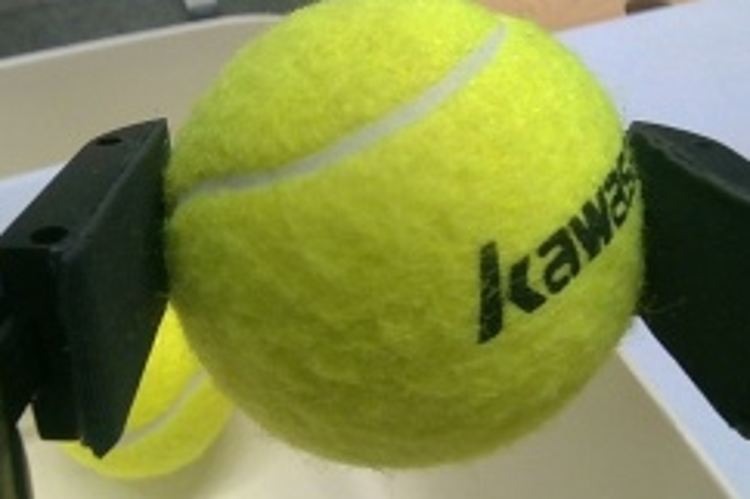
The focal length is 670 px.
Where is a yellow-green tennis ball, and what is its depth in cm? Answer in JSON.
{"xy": [404, 190], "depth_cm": 6.3}
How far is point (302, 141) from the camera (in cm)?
6.6
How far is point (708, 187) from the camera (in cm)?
8.3
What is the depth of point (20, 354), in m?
0.07
